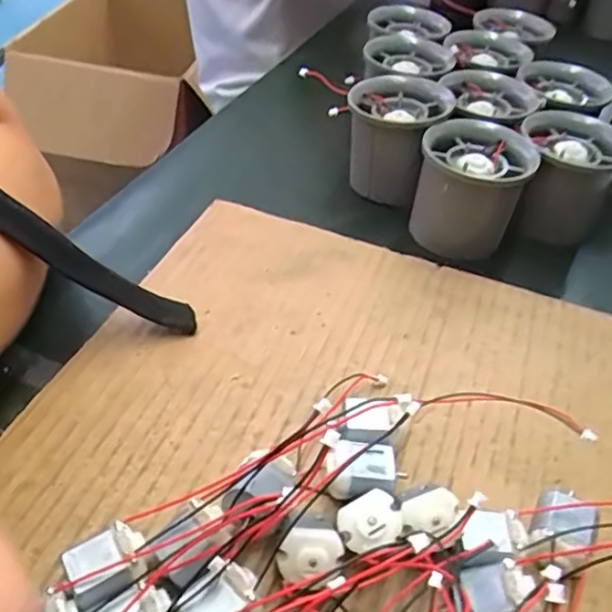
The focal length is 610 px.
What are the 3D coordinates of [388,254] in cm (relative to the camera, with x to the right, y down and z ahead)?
(4.2, -2.6, 31.0)

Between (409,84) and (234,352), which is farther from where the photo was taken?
(409,84)

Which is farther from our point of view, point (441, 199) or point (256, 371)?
point (441, 199)

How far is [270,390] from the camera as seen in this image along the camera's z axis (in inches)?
9.65

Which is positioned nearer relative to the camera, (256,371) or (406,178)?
(256,371)

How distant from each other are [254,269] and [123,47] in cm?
138.6

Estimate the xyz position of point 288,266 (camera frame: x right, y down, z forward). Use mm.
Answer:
(-9, -20, 303)

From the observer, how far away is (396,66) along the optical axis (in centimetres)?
36.9

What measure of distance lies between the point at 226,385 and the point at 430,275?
0.121m

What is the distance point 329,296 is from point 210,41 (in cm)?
59.9

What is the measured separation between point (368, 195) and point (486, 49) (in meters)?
0.148

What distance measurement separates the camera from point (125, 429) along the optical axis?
225 millimetres

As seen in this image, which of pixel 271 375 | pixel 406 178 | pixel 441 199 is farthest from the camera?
pixel 406 178

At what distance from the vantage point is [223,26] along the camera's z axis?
29.05 inches

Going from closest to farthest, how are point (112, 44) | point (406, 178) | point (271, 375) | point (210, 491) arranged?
point (210, 491) → point (271, 375) → point (406, 178) → point (112, 44)

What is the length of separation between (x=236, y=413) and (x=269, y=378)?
0.022m

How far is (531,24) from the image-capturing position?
43.4 centimetres

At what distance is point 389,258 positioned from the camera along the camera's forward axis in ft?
1.016

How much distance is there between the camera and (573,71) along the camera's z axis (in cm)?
37.7

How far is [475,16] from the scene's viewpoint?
436 millimetres

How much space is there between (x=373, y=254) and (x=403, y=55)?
15.3 centimetres

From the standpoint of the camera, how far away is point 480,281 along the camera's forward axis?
30.1cm

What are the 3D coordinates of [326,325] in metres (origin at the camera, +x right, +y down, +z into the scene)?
(0.009, 0.009, 0.270)
